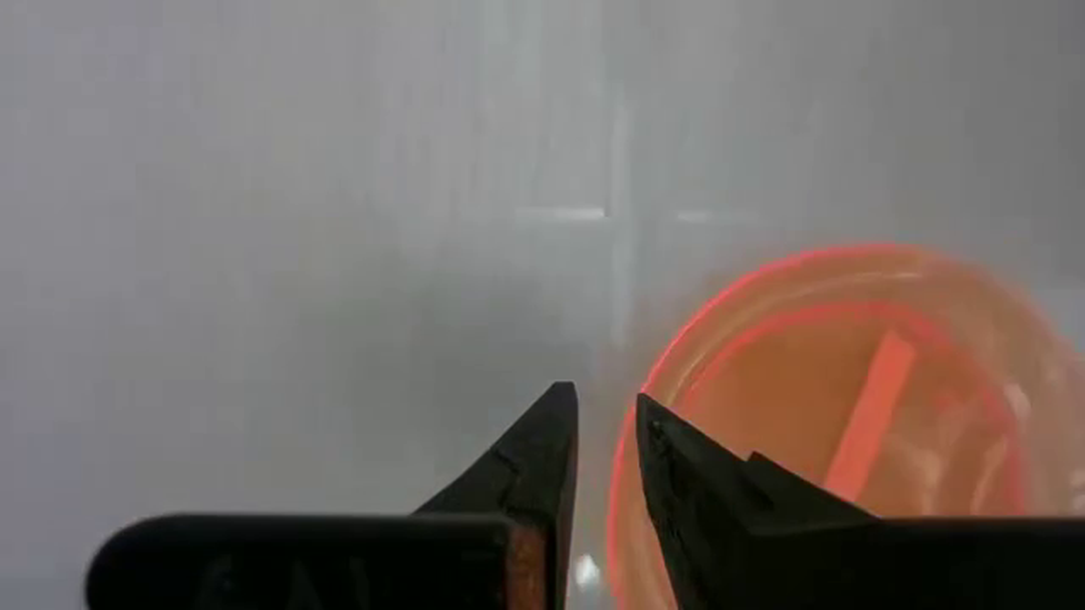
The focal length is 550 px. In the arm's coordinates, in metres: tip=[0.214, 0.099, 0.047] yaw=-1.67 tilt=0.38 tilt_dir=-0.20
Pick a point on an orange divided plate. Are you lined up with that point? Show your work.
Orange divided plate: at (848, 407)
Where the gripper would land: (571, 372)
Gap right in the image ≈ 0.087 m
Gap up in the image ≈ -0.010 m
Image right, in the arm's axes = (cos(yaw), sin(yaw)) = (cos(-1.67), sin(-1.67)) = (-0.099, -0.995)
Image up, in the arm's axes = (-sin(yaw), cos(yaw)) = (0.995, -0.099)
Move = gap right × image right + gap up × image up = 0.087 × (-0.099, -0.995) + (-0.010) × (0.995, -0.099) = (-0.019, -0.086) m
Target = tip + move = (0.214, 0.099) + (-0.019, -0.086) = (0.195, 0.013) m
Distance to move = √((-0.019)² + (-0.086)²) = 0.088 m
Lined up (within 0.02 m)? 0.088 ≥ 0.02, so no
